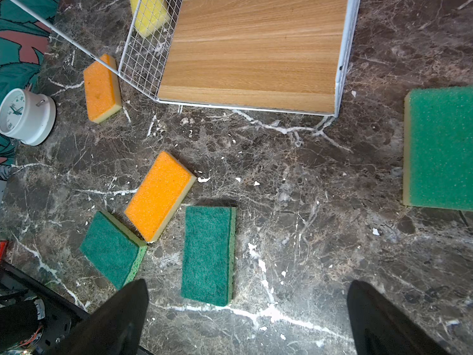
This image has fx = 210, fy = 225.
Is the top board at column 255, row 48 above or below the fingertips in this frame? In the frame, the top board at column 255, row 48 is above the fingertips.
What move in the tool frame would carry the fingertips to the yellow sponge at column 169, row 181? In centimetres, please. Move 11.9 centimetres left, 7.2 centimetres down and 22.2 centimetres forward.
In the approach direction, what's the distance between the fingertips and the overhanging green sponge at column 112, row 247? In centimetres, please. Approx. 19.3 centimetres.
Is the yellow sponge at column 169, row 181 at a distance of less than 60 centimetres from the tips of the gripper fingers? yes
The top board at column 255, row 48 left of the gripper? no
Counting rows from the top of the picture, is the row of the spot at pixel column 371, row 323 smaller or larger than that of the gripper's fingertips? The row number is larger for the spot at pixel column 371, row 323.
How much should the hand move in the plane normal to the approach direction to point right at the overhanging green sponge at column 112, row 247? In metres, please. Go 0.218 metres left and 0.170 metres down.
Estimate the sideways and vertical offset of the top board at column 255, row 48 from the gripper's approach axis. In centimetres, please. The alignment correction needed for the top board at column 255, row 48 in the gripper's frame is 1.3 centimetres right and 9.8 centimetres up.
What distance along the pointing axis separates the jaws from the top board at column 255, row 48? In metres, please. About 0.298 metres, forward only.
